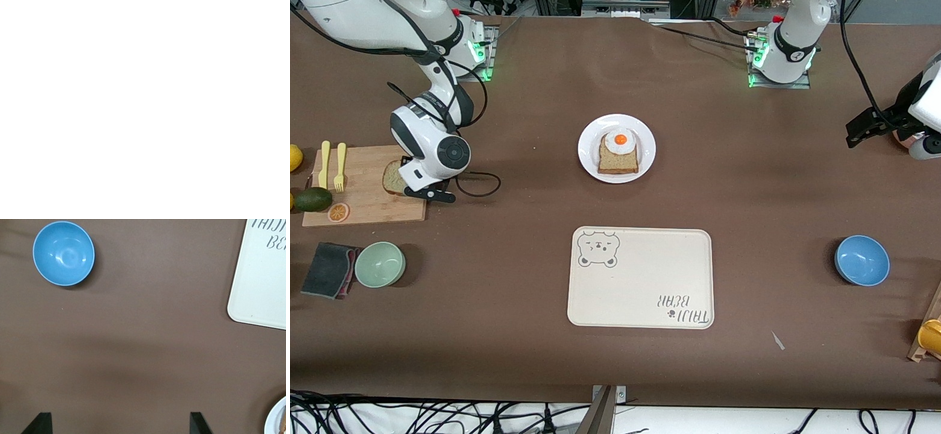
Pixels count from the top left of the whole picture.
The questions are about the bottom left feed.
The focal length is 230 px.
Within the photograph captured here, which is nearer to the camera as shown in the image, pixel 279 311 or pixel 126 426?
pixel 279 311

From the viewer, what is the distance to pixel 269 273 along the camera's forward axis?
552 mm

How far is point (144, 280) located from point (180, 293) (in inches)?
3.61

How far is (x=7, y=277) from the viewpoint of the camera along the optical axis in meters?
0.554

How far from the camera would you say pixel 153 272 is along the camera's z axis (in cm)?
55.3

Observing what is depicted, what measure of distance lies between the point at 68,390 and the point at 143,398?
19.8cm

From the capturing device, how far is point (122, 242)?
0.543 meters

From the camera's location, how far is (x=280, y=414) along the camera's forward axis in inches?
23.18

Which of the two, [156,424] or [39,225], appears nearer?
[39,225]

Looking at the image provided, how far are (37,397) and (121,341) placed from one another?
0.271 metres

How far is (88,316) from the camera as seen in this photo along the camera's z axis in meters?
0.569

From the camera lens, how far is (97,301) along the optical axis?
22.19 inches

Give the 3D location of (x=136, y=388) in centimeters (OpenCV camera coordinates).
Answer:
(-1.7, 15.8, 59.7)

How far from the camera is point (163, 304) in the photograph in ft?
1.853

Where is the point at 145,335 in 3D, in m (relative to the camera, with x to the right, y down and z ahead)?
(0.005, 0.024, 0.577)

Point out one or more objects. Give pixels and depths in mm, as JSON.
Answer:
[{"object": "plate", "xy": [278, 419], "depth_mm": 591}]

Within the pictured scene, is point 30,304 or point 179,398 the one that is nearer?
point 30,304

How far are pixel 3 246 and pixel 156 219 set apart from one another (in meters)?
0.367
